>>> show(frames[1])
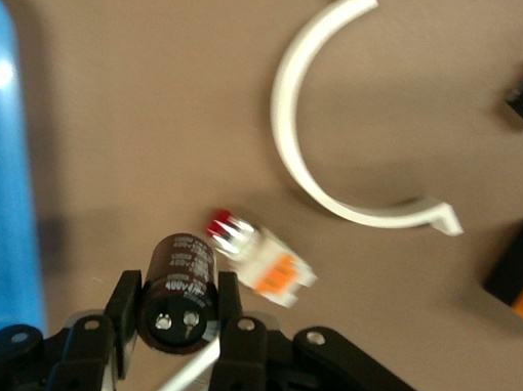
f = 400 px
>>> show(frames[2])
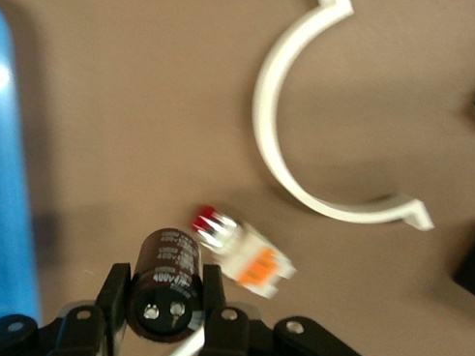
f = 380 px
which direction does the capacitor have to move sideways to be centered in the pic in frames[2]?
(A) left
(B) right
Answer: (B) right
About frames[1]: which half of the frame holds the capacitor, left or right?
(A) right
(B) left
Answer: (B) left
